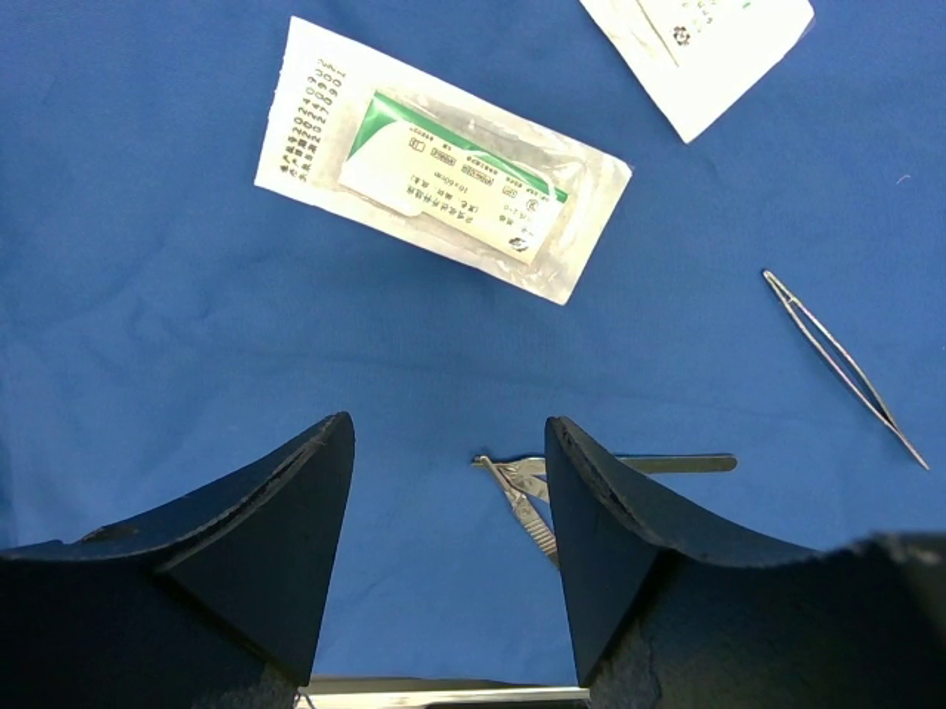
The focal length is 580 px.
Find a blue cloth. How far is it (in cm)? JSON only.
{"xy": [192, 313], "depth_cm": 23.6}
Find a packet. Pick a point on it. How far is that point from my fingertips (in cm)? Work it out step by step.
Where the fingertips would meet: pixel (450, 428), depth ≈ 14.9 cm
Packet: pixel (373, 141), depth ≈ 21.0 cm
Forward = object depth − fingertip depth = 21.0 − 14.9 = 6.1 cm
Right of the fingertips ≈ -3.0 cm
Down from the fingertips ≈ -9.7 cm
Total distance = √(forward² + right² + down²) = √(6.1² + (-3.0)² + (-9.7)²) = 11.8 cm
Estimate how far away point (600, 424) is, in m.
0.263
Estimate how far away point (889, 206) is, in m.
0.232
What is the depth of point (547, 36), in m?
0.203
